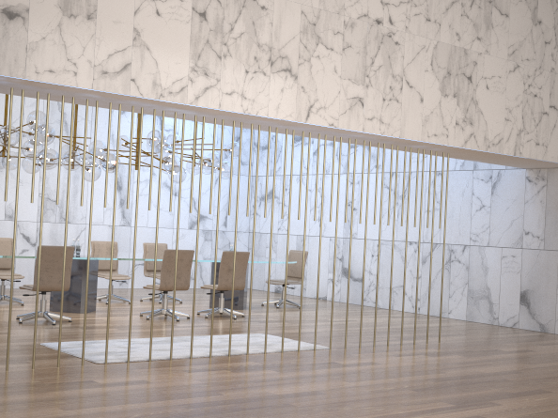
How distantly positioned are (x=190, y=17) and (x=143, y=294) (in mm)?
8431

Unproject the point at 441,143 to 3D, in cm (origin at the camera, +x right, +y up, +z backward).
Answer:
(199, 81, -1035)

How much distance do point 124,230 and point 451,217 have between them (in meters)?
6.44

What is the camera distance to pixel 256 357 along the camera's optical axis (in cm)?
870

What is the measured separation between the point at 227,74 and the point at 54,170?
324 inches

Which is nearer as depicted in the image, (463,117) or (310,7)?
(310,7)

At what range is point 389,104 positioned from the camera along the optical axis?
9.76 meters

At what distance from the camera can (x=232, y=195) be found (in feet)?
59.9

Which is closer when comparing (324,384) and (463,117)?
(324,384)

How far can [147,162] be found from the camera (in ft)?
55.4

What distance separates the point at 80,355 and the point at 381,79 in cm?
457

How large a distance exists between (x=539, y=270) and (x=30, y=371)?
843 centimetres

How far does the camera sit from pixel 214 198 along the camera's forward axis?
17.9 meters

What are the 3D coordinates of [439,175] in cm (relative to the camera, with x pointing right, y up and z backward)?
(276, 58, -1452)

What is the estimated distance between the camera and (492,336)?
11.8 metres

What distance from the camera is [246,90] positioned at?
8.43m

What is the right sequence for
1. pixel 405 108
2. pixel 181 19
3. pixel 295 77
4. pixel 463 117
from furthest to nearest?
pixel 463 117
pixel 405 108
pixel 295 77
pixel 181 19

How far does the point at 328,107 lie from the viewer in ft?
30.0

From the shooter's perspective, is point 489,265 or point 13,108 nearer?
point 489,265

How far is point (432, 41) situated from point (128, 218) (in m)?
8.34

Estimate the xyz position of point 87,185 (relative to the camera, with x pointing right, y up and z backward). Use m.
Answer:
(-3.71, 0.46, -16.02)

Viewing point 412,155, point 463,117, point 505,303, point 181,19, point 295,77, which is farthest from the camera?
point 412,155

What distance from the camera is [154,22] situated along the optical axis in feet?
25.3
